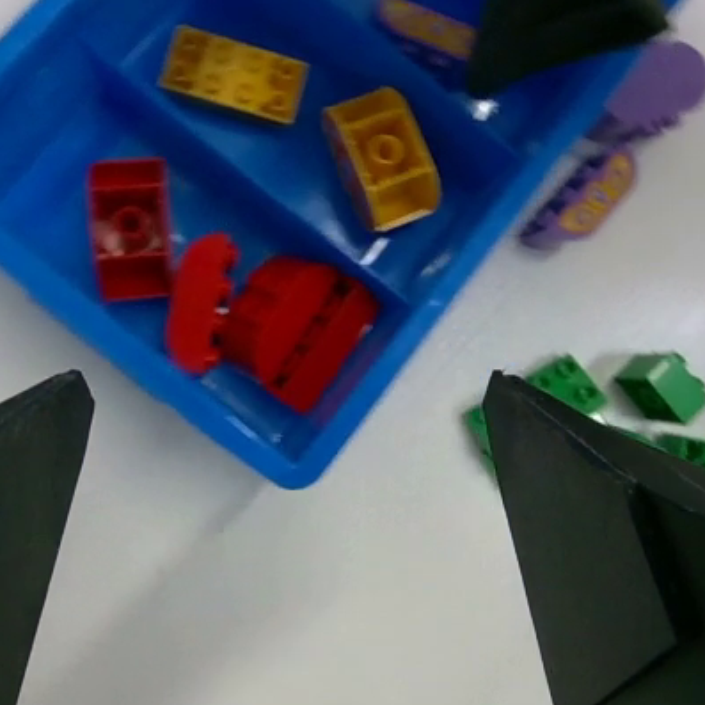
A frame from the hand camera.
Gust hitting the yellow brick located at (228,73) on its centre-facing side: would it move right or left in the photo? Left
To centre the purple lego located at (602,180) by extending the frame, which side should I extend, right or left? Right
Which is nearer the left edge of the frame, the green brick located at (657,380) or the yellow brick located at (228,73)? The yellow brick
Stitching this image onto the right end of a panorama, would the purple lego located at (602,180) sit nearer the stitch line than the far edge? No
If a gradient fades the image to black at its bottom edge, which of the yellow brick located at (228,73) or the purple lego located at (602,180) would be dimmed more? The purple lego
